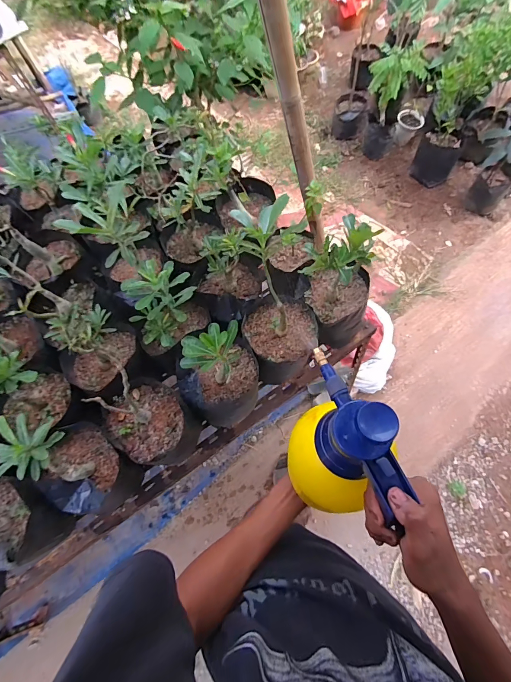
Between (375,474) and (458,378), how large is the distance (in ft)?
4.974

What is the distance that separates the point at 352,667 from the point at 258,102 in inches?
106.69

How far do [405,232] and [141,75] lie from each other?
58.56 inches

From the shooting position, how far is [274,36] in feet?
2.221

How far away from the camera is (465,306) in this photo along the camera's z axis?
5.499 ft

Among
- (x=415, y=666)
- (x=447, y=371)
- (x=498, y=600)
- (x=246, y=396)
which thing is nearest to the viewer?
(x=415, y=666)

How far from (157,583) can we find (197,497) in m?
1.187

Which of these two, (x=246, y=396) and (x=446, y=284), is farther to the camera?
(x=446, y=284)

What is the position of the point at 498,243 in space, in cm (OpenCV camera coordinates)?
(130.1, -52.3, 179.0)

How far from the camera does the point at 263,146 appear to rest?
2096 millimetres

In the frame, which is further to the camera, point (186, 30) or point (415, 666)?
point (186, 30)

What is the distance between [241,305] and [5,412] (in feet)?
2.051

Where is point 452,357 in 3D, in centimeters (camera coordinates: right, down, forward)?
(94.4, 8.0, 159.8)

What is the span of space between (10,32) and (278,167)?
152.8 cm

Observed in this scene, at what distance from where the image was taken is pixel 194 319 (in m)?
0.905

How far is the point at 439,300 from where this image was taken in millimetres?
1700

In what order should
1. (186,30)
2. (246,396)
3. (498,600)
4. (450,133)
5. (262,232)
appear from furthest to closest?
(450,133) > (498,600) > (186,30) > (246,396) > (262,232)

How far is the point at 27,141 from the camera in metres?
1.928

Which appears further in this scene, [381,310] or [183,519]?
[381,310]

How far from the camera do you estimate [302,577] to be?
424 mm

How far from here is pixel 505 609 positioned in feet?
3.980

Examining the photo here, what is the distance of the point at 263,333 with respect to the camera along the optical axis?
0.845 metres

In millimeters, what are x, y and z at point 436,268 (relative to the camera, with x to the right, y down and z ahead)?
(965, -386, 1780)
